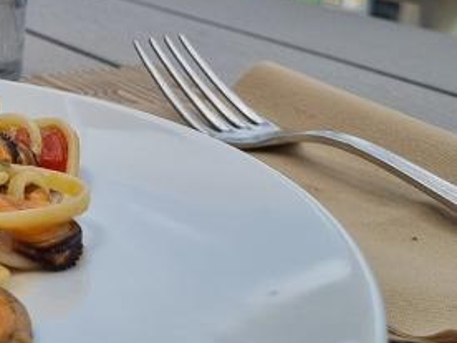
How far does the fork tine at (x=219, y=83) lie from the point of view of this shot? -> That's 530 millimeters.
